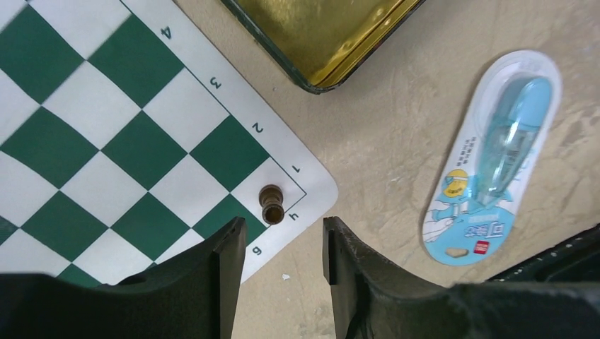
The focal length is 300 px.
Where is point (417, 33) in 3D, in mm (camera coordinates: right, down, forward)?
(72, -89, 194)

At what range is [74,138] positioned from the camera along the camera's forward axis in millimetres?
180

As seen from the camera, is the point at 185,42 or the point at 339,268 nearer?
the point at 339,268

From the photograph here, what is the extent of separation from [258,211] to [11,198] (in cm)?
15.1

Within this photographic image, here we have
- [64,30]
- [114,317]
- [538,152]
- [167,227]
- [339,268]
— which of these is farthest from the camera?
[538,152]

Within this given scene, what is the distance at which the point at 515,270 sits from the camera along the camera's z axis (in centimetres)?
26.5

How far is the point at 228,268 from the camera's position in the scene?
11.1 centimetres

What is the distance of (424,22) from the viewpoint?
19.2 centimetres

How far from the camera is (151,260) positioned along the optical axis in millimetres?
211

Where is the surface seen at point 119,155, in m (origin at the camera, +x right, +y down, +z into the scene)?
(-0.114, -0.011, 0.187)

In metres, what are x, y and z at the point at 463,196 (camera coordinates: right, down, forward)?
(0.123, 0.019, 0.234)

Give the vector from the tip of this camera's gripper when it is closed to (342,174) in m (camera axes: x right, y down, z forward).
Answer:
(0.035, -0.024, 0.066)

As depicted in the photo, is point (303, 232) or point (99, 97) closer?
point (99, 97)

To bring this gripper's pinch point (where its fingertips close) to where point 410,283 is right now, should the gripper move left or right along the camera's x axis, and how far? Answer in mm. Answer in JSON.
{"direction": "right", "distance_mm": 35}

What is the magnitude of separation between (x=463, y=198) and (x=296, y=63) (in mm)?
163

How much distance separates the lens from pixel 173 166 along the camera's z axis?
0.194 m

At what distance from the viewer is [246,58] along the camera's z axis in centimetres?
18.2

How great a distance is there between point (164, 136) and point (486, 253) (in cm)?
26.3

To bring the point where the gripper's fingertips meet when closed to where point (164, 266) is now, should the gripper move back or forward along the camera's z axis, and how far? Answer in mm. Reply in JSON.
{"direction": "back", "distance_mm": 62}

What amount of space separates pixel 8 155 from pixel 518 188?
13.74 inches

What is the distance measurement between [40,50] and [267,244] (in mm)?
176

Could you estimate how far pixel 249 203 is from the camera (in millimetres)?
210

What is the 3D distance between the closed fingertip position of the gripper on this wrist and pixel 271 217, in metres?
0.048

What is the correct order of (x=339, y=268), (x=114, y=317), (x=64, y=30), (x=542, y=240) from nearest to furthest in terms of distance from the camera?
(x=114, y=317)
(x=339, y=268)
(x=64, y=30)
(x=542, y=240)

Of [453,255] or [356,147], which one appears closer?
[356,147]

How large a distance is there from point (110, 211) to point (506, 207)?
29.2 cm

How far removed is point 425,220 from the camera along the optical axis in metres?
0.233
